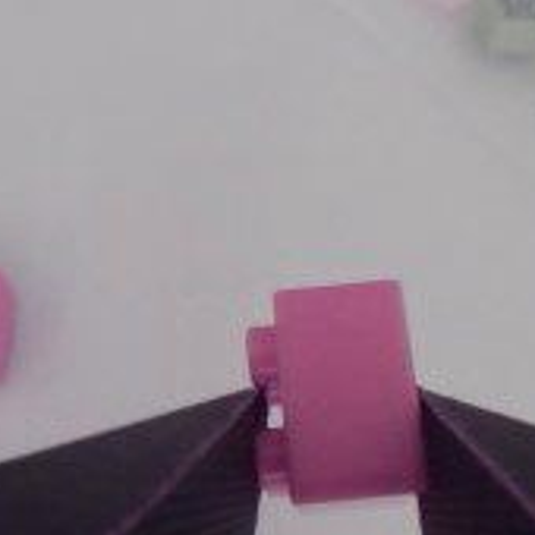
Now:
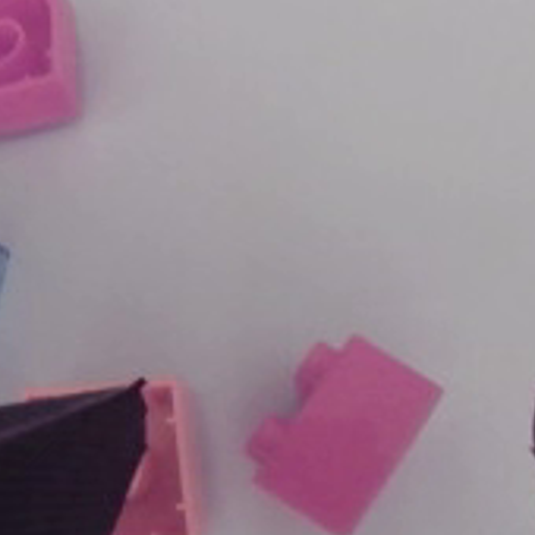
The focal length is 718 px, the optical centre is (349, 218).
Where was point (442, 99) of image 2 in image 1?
hidden
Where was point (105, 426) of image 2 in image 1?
on the gripper
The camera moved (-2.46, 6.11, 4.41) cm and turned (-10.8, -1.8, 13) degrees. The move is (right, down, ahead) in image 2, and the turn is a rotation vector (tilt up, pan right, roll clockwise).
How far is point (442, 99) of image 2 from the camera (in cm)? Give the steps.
In image 1: hidden, so can't triangulate
Estimated depth ≈ 17.4 cm
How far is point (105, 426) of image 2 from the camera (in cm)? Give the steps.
In image 1: it moves with the camera, so can't triangulate
Estimated depth ≈ 9.0 cm
